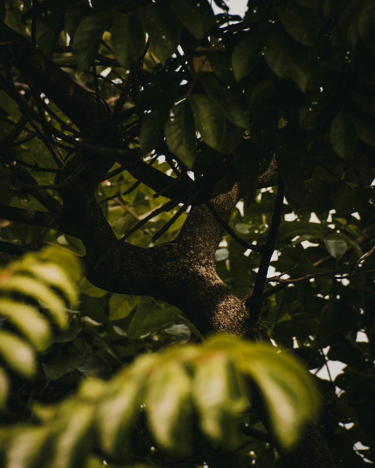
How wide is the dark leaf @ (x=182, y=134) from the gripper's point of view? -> 0.06 m
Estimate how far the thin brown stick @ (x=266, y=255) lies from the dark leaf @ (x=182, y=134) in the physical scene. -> 0.52 m
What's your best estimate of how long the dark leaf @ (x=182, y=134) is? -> 0.13 m
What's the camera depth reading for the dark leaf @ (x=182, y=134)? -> 1.35 m
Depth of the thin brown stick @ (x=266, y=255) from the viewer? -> 1.75 m
